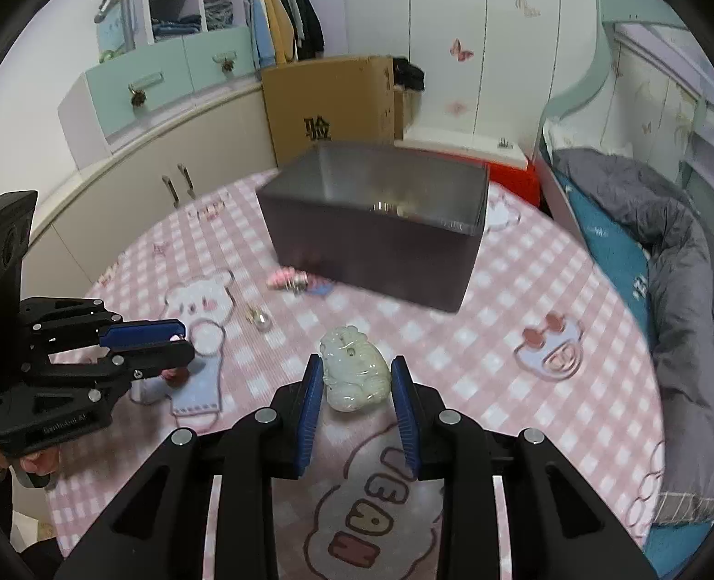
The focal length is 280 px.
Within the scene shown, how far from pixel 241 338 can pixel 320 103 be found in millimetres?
962

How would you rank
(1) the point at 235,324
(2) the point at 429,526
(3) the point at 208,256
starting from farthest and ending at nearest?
1. (3) the point at 208,256
2. (1) the point at 235,324
3. (2) the point at 429,526

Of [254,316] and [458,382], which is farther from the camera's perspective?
[254,316]

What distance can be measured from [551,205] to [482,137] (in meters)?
0.573

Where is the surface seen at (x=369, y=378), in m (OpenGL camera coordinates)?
(0.006, -0.038, -0.119)

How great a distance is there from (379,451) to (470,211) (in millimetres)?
187

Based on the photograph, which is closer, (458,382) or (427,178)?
(458,382)

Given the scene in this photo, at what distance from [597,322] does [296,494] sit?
0.772ft

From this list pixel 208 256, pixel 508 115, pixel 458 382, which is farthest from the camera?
pixel 508 115

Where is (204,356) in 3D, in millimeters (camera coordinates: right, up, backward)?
(-102, -44, -166)

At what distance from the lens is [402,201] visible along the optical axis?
0.766 feet

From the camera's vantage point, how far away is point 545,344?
0.156 metres

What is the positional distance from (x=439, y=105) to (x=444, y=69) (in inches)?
8.93

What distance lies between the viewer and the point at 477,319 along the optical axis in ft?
0.571

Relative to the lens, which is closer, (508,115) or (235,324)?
(235,324)

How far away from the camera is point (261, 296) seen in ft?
0.650

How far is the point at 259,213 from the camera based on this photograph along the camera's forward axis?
27.1 cm

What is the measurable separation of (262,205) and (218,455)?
6.01 inches

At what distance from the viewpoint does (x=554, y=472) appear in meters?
0.048

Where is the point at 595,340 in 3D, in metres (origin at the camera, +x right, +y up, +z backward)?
(0.177, -0.037, -0.151)

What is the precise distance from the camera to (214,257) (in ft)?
0.759

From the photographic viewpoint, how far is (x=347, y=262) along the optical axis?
181 millimetres

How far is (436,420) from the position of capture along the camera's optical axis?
7.6 centimetres
